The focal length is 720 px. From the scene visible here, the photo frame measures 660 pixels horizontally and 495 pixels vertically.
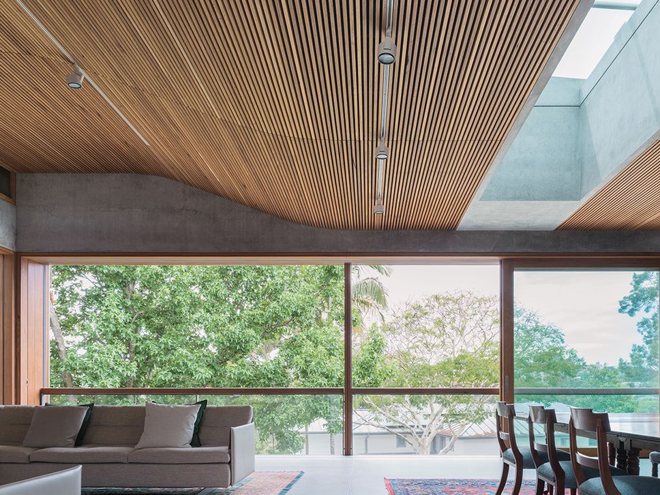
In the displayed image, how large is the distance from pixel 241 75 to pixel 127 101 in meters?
1.34

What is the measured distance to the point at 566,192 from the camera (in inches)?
274

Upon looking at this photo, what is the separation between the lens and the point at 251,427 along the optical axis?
650cm

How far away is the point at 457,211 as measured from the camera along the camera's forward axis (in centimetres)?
764

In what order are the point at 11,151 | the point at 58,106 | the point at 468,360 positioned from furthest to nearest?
the point at 468,360 > the point at 11,151 > the point at 58,106

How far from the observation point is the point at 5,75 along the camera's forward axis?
5.49 m

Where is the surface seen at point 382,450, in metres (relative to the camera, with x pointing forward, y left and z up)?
(8.74, -0.65, -2.49)

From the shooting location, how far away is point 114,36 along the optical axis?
4192 millimetres

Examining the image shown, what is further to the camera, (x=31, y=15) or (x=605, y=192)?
(x=605, y=192)

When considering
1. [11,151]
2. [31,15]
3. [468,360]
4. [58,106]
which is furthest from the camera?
[468,360]

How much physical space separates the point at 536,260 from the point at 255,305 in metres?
5.40

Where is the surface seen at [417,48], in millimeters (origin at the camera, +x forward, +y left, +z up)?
(3951, -481, 1090)

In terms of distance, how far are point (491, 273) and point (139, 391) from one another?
17.6 ft

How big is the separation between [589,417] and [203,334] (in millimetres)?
9146

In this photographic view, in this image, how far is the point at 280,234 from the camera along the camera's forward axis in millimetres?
8722

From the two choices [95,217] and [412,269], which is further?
[412,269]

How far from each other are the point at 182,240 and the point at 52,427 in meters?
3.01

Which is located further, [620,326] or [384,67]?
[620,326]

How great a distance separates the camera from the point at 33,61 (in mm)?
5143

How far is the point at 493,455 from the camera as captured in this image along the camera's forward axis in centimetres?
872

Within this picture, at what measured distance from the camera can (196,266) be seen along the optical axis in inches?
499

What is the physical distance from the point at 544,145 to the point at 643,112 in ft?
6.03

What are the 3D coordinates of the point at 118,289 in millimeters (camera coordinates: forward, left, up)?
(12370, 3650, -725)
